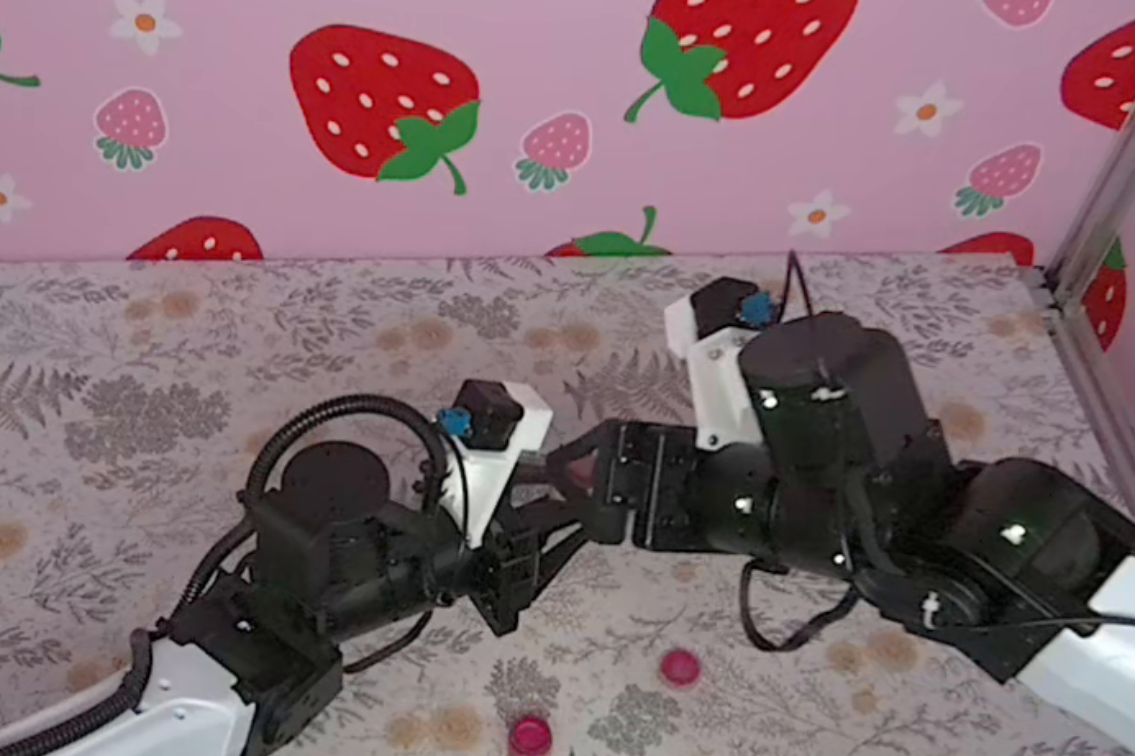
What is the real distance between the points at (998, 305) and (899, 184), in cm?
16.6
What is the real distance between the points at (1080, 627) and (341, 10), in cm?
79.6
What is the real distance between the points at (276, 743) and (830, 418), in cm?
32.5
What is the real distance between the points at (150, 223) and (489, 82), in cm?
37.7
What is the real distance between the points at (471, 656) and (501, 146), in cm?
49.1
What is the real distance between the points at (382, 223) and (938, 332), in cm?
57.0
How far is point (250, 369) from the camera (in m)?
1.16
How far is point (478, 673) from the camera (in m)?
0.96
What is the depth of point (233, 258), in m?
1.26
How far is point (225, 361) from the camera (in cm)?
116.8
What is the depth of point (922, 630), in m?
0.50
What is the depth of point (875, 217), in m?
1.23
